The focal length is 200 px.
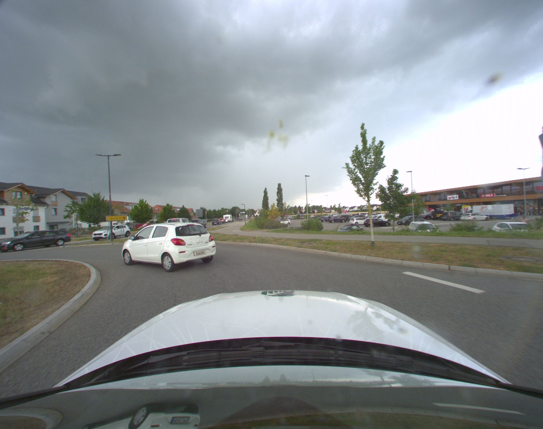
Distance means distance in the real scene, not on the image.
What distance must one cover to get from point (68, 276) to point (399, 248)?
446 inches

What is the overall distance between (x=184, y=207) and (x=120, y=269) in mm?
65624

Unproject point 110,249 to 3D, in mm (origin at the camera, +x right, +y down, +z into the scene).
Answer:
(-10913, 2377, 13467)

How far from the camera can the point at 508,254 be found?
6776 millimetres

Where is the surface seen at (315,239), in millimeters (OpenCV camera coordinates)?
(2375, 1532, 12070)

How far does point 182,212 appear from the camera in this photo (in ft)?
218

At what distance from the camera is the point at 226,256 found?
28.0 ft

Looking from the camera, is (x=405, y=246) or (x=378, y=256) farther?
(x=405, y=246)

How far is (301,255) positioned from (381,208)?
12012 mm

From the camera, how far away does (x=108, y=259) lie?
9118mm

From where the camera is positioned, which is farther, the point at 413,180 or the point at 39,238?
the point at 413,180

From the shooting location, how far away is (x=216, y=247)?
6821 mm

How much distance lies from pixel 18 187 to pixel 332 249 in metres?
50.5

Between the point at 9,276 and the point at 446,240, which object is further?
the point at 446,240

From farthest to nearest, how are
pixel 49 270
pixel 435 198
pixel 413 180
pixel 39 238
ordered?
pixel 435 198 > pixel 413 180 > pixel 39 238 > pixel 49 270

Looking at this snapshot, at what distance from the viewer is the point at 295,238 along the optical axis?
43.7ft

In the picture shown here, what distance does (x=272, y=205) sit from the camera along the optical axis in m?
43.1

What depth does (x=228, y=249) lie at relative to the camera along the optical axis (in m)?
10.4

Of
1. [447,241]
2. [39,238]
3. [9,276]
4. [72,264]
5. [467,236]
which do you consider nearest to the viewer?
[9,276]

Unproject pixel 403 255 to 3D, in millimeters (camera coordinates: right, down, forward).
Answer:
(4241, 1397, 6742)

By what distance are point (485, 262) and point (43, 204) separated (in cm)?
5727

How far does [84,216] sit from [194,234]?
34402 mm

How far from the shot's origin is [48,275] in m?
6.07
